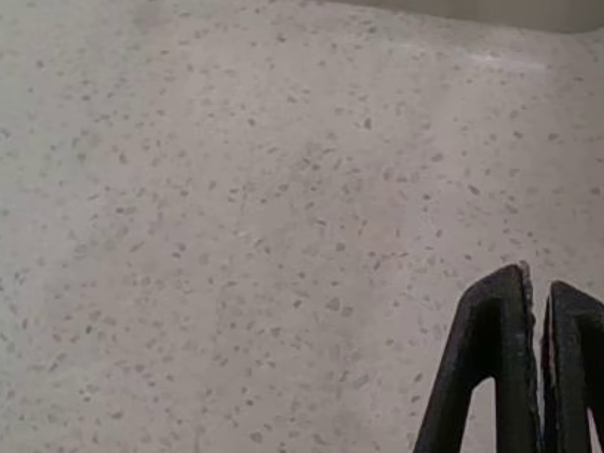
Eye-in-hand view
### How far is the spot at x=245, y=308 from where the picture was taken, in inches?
About 13.2 in from the camera.

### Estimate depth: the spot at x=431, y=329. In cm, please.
32.1 cm.

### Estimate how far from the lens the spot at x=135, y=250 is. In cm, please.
That's 35.5 cm.

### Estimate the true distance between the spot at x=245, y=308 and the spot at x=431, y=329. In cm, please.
Looks like 6.5 cm.

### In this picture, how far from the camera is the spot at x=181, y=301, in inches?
13.4 in or so.

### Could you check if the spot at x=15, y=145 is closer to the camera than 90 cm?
Yep

